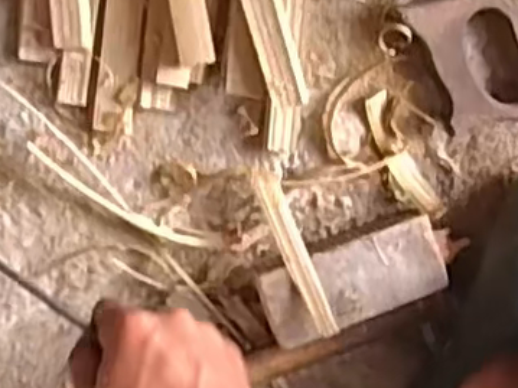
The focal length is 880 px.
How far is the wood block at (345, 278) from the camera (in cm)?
63.6
